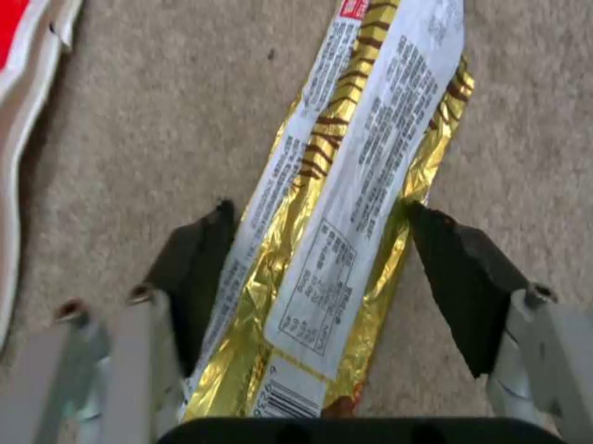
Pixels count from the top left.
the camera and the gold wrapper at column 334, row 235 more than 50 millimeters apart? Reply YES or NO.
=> YES
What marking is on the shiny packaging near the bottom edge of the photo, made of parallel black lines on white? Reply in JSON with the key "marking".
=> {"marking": "barcode"}
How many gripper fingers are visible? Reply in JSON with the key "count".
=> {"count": 2}
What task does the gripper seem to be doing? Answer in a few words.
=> Picking up a wrapper
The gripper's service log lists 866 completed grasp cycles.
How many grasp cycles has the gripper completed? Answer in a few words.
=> 866 grasp cycles
